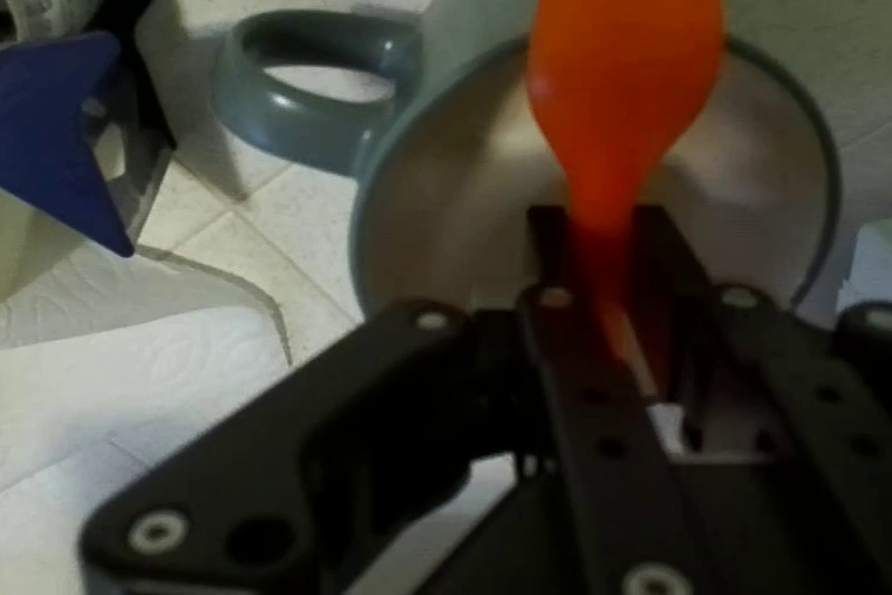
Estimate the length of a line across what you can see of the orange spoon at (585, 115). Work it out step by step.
True size: about 2.7 cm
Edge pixels: (529, 104), (679, 135)
Size in pixels = sqrt((679 - 529)^2 + (135 - 104)^2) = 153 px
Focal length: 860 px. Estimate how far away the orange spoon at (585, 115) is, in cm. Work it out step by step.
Depth = focal length * true size / size in pixels = 860 * 2.7 / 153 = 15.2 cm
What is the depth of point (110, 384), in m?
0.309
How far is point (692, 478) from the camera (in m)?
0.092
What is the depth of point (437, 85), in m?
0.155
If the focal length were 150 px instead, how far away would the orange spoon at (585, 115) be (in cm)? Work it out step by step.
Depth = focal length * true size / size in pixels = 150 * 2.7 / 153 = 2.6 cm
